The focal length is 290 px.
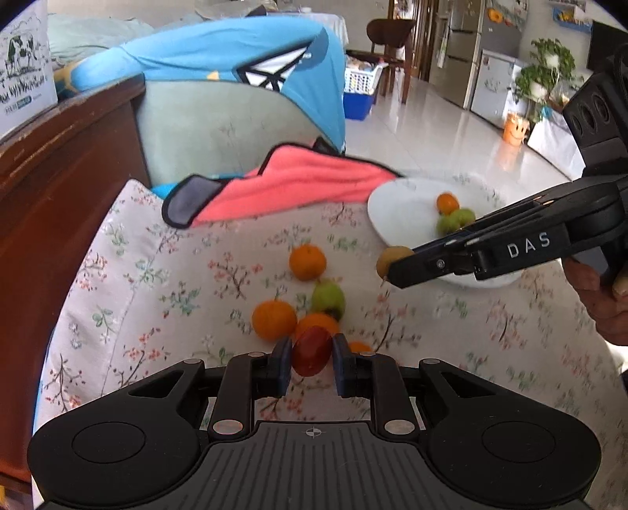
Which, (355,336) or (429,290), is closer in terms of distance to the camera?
(355,336)

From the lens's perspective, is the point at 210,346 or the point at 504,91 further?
the point at 504,91

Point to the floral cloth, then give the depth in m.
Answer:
[156,283], 0.254 m

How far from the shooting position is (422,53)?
327.0 centimetres

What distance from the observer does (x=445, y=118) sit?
201.1 cm

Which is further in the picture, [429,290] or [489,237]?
[429,290]

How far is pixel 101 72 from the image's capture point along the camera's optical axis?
271 mm

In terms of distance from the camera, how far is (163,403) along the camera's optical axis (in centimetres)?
6.4

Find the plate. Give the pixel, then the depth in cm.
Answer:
[400,204], 34.8 cm

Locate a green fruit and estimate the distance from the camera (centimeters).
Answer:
(328,300), 21.8 centimeters

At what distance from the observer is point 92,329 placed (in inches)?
7.63

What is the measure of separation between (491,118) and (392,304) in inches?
110.34

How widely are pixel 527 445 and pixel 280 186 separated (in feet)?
1.103

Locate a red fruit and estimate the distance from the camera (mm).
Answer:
(311, 355), 138 mm

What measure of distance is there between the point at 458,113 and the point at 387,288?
9.132 ft

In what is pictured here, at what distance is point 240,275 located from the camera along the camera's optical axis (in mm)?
262

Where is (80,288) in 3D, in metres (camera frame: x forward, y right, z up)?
(0.198, -0.207, -0.015)

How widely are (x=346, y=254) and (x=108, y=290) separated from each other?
236 millimetres

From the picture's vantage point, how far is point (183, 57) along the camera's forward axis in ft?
0.950

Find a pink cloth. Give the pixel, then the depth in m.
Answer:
[290, 188], 0.341 m

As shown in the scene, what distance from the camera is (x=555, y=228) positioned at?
0.295 ft

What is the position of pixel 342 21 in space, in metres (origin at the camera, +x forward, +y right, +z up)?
(1.735, 0.220, 2.036)
